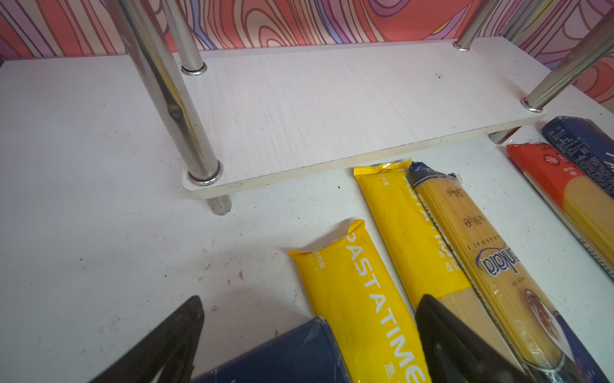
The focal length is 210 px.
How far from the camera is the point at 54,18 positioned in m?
0.350

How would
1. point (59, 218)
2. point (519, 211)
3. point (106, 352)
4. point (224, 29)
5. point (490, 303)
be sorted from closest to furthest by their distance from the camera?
point (106, 352), point (490, 303), point (59, 218), point (519, 211), point (224, 29)

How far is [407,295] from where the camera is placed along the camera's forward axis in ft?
0.717

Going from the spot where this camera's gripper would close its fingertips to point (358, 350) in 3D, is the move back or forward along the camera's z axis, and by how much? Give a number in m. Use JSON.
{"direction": "forward", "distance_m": 0.082}

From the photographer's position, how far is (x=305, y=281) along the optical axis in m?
0.210

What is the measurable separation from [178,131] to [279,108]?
132mm

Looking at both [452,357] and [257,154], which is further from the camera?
[257,154]

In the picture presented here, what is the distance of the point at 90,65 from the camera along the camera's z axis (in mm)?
359

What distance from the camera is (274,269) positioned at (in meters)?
0.226

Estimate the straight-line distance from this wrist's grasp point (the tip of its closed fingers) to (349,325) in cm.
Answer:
11.5

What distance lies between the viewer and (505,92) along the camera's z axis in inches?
13.18

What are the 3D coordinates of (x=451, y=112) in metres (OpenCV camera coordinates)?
(0.193, -0.094, 0.292)

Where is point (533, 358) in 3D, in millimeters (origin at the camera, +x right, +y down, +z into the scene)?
(191, 137, 182)

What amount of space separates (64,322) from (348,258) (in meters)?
0.255

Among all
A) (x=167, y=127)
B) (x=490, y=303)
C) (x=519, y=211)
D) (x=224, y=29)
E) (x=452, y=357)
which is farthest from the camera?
(x=224, y=29)

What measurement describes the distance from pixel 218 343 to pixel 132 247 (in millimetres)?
129

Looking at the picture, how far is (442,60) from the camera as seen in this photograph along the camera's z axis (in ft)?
1.196

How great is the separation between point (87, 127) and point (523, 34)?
104.5 centimetres

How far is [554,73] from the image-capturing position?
288 mm

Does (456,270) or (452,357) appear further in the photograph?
(456,270)

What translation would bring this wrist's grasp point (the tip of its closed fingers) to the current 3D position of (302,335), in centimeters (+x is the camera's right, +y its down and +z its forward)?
(-0.4, 3.6, 4.0)

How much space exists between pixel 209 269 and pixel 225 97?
7.20 inches

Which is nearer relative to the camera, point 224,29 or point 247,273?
point 247,273

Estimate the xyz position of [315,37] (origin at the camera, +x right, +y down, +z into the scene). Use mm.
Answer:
(15, -325, 498)

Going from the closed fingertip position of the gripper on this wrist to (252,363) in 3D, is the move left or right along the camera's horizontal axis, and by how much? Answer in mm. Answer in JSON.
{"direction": "left", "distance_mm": 32}

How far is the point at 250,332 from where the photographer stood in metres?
0.196

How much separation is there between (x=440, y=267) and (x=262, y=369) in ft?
0.595
